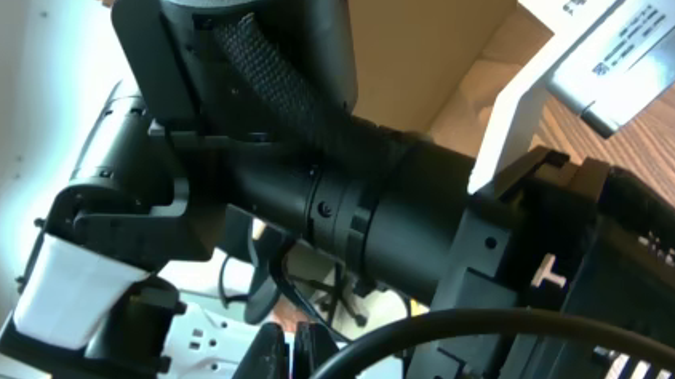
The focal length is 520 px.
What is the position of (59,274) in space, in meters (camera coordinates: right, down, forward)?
(-0.161, 0.049, 0.291)

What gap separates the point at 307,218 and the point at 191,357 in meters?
0.274

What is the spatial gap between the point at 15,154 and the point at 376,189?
288.6cm

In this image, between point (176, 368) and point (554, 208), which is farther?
point (176, 368)

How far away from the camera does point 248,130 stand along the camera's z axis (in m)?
0.174

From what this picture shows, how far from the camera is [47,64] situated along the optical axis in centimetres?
223.2

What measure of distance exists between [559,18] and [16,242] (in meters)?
3.305

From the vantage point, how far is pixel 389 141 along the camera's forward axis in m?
0.187

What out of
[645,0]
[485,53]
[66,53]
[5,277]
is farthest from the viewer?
[5,277]

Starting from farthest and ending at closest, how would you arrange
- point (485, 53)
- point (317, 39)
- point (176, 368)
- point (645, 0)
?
point (485, 53) → point (176, 368) → point (317, 39) → point (645, 0)

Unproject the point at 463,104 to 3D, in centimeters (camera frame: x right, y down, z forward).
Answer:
(20.1, -13.8, 84.8)

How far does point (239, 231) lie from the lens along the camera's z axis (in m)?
2.728

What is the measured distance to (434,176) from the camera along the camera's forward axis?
176mm

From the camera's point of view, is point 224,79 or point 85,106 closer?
point 224,79

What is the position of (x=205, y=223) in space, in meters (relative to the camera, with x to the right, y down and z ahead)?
(-0.055, 0.014, 0.212)

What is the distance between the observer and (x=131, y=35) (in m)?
0.151

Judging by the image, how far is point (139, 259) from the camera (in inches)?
9.01

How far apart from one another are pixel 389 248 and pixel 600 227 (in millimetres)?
65

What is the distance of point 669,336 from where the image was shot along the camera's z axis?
0.435ft

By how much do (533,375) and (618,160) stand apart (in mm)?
457

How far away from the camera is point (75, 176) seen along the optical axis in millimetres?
205

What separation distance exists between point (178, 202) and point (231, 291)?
2908 mm
